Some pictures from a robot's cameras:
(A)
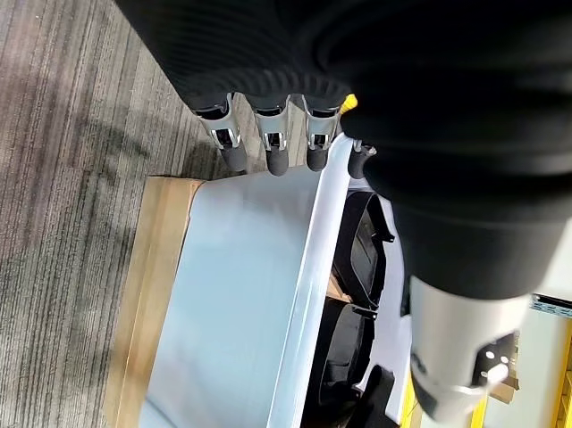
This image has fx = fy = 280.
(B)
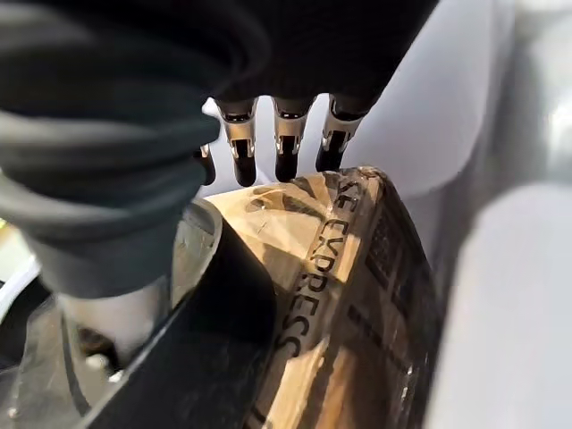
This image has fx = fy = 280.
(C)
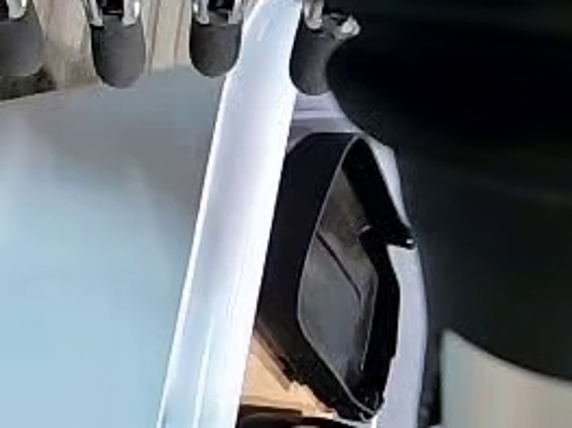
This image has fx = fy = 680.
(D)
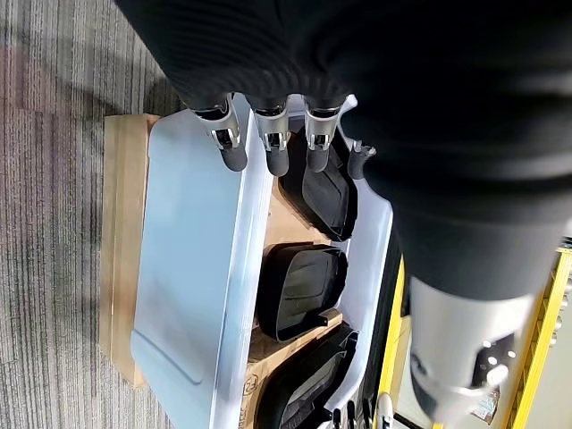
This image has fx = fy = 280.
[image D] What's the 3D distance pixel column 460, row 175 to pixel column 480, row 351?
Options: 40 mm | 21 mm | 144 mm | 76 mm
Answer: 40 mm
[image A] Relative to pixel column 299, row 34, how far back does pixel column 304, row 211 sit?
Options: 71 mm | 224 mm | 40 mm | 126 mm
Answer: 224 mm
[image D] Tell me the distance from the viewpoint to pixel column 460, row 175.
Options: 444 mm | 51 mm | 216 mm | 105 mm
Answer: 51 mm
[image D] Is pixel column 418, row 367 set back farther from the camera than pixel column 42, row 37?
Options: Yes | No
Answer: No
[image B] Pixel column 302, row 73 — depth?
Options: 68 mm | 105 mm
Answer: 68 mm
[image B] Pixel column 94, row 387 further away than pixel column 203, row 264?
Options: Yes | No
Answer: No
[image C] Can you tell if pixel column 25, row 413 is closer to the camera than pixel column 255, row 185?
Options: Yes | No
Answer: No
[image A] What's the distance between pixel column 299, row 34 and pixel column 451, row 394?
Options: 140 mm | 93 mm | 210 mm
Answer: 93 mm
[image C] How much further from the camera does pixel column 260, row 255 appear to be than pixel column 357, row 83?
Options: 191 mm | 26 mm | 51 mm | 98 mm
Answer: 191 mm
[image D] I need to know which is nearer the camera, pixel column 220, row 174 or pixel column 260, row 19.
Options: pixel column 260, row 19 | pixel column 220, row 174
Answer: pixel column 260, row 19
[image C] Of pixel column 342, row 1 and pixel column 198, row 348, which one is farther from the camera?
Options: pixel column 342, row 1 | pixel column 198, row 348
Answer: pixel column 198, row 348
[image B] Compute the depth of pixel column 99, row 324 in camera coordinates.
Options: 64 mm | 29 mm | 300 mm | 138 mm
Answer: 64 mm
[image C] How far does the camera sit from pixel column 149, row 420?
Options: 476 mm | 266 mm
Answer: 266 mm
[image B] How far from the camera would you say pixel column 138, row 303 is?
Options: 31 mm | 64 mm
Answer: 64 mm
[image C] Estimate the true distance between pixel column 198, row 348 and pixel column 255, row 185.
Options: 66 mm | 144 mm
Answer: 66 mm
